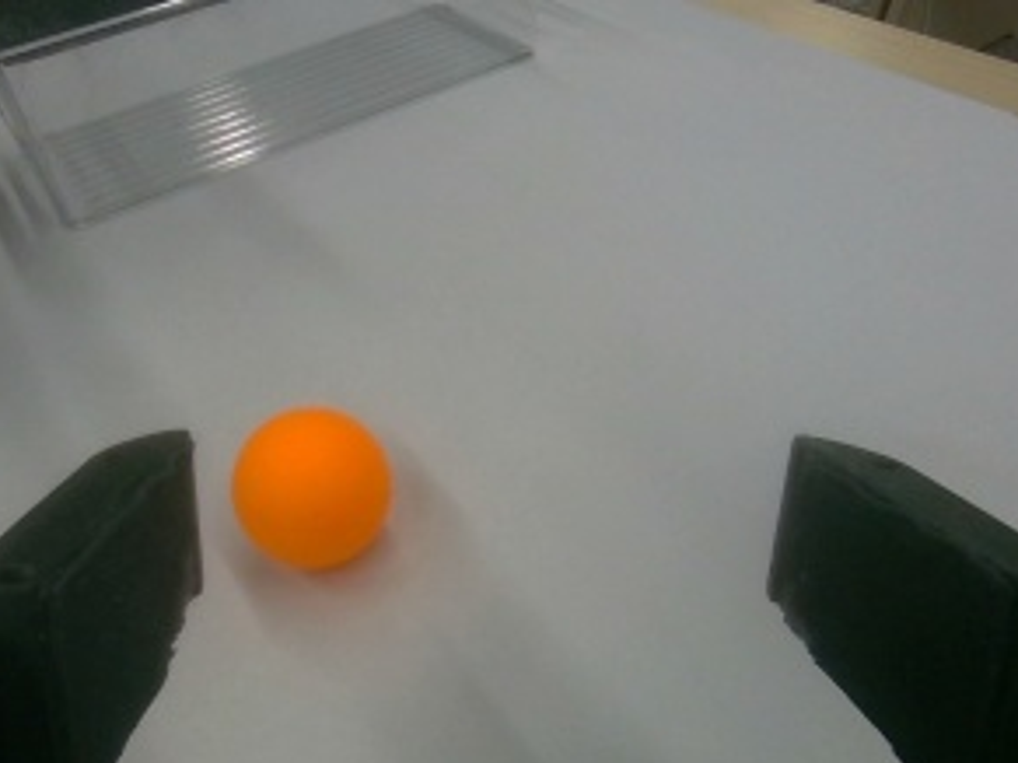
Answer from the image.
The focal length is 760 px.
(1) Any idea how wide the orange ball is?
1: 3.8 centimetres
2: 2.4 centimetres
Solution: 1
